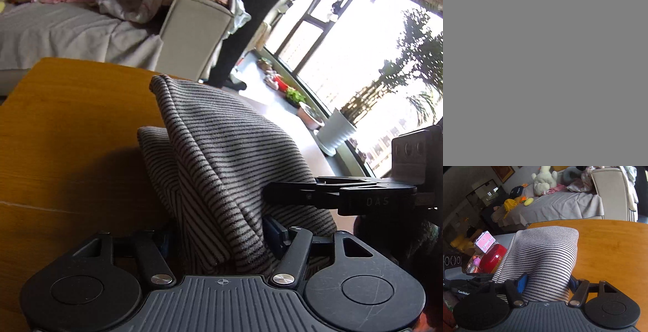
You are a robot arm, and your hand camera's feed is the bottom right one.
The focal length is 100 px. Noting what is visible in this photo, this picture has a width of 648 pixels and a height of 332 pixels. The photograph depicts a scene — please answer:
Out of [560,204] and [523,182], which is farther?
[523,182]

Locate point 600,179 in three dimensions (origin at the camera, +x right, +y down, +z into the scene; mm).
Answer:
(370, -504, 429)

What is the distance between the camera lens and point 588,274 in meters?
0.167

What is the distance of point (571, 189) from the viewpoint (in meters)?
0.769

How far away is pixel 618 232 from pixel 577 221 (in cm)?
14.3

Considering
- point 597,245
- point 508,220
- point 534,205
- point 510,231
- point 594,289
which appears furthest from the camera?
point 510,231

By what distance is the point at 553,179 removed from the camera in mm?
1040

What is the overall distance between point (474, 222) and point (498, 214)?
5.401ft

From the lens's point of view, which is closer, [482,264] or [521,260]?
[521,260]

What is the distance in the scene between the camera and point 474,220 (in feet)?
8.347

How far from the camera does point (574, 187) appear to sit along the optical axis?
0.723 m

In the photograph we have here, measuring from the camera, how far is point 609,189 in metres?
0.447

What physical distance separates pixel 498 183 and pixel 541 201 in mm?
2196

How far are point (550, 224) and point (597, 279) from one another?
0.913ft

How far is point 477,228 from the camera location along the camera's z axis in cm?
269.3

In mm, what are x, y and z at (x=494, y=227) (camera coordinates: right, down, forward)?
(-1376, -662, 2180)

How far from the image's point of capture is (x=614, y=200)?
1.585ft

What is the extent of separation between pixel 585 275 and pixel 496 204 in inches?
108.16

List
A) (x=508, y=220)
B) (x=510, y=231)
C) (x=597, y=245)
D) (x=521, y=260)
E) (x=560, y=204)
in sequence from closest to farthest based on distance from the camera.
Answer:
(x=521, y=260), (x=597, y=245), (x=560, y=204), (x=508, y=220), (x=510, y=231)

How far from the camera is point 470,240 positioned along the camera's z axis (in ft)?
6.620

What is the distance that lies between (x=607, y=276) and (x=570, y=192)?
932 mm

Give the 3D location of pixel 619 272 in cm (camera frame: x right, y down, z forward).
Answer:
(13.3, 3.7, 13.4)
